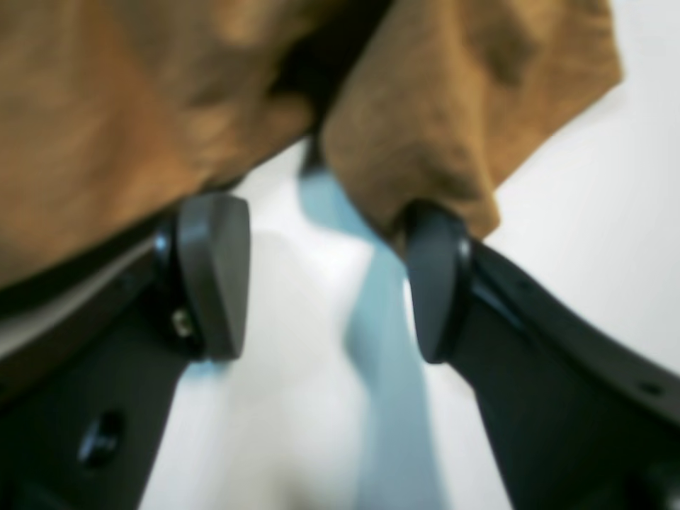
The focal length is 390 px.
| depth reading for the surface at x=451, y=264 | 8.4 cm |
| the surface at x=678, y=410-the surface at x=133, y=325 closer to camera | the surface at x=678, y=410 |
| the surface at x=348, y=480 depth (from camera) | 10.7 cm |
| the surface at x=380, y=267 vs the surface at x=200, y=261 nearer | the surface at x=200, y=261 |
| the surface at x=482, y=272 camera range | 8.2 cm |
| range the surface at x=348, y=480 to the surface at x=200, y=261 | 7.4 cm |
